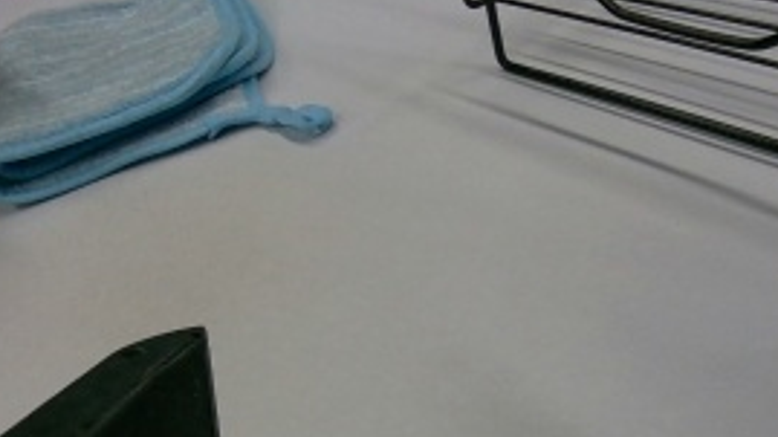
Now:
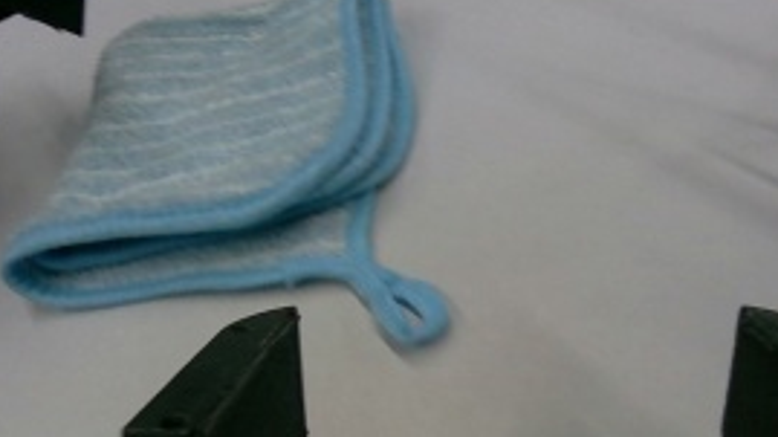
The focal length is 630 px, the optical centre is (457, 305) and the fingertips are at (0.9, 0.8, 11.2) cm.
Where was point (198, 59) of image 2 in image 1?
[82, 33]
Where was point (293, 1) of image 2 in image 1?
out of view
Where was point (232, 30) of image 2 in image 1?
[107, 13]
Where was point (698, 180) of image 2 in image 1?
[422, 106]
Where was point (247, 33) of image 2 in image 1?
[120, 14]
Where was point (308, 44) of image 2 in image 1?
[177, 1]
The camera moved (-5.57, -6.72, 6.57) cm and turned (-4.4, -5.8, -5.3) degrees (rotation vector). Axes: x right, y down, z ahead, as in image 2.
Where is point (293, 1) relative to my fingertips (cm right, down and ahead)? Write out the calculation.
Same point in image 1: out of view, so can't triangulate
Depth by eye ≈ 29.1 cm
Right of the camera ≈ -7.6 cm
Down from the camera ≈ -14.2 cm
From the fingertips = (right, down, depth) - fingertips = (-7.6, -14.2, 29.1) - (0.9, 0.8, 11.2) = (-8.5, -15.0, 17.9) cm
Is that point where the fingertips would close? no
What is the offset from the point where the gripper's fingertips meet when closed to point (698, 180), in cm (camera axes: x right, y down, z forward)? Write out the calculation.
Same point in image 1: (422, 106)
Lens distortion: small
With the camera's turn undone = (422, 106) rotated by (4.4, 5.8, 5.3) degrees = (507, 52)
Parallax in x = 507 - 698 = -191 px
Pixels from centre = 507 - 457 = 50 px
Depth = (focal length * move right - pixels from centre * move ahead) / parallax = (630 * (-5.57) - 50 * 6.57) / (-191) = (-3509.1 - 328.5) / (-191) = -3837.6 / (-191) = 20.1 cm
Right of the camera = (x - centre x) * depth / focal length = (698 - 457) * 20.1 / 630 = 7.7 cm
Down from the camera = (y - centre y) * depth / focal length = (180 - 305) * 20.1 / 630 = -4.0 cm
From the fingertips = (right, down, depth) - fingertips = (7.7, -4.0, 20.1) - (0.9, 0.8, 11.2) = (6.8, -4.8, 8.9) cm
Is that point where the fingertips would close? no
